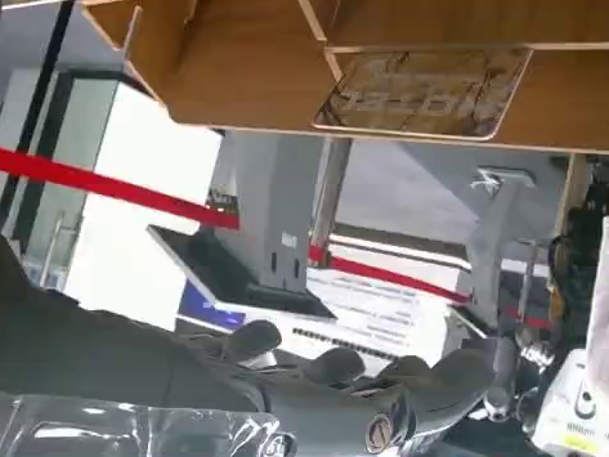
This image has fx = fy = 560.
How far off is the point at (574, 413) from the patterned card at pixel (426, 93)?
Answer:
about 191 cm
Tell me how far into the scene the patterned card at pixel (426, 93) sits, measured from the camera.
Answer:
about 15 cm
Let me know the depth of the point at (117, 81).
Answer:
about 302 cm
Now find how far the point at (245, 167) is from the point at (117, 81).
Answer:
about 195 cm
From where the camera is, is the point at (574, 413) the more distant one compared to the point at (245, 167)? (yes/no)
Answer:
yes
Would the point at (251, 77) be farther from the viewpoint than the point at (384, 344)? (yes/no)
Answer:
no
